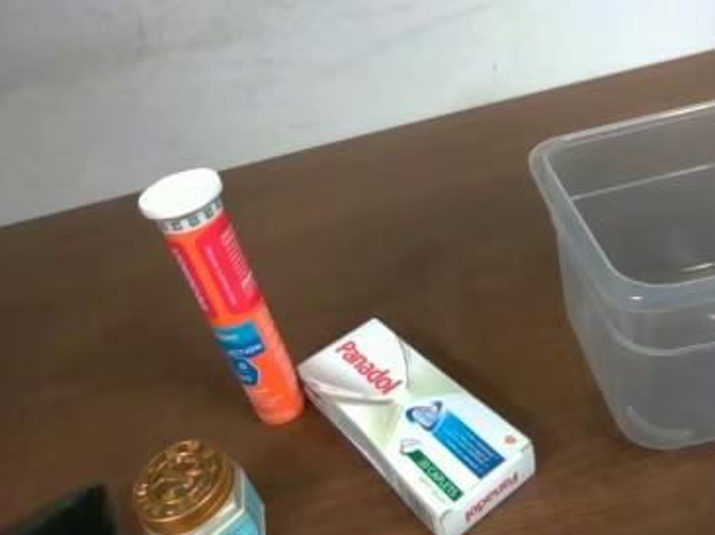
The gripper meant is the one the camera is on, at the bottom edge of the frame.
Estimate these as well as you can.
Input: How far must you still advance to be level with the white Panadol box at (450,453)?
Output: 139mm.
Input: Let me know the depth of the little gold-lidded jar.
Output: 243mm.
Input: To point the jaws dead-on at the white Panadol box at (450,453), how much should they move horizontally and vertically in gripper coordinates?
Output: Right: 8mm; down: 107mm.
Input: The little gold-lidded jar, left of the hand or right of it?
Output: Left.
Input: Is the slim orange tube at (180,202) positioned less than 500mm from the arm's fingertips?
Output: Yes.
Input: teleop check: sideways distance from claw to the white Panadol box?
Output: Right: 8mm.
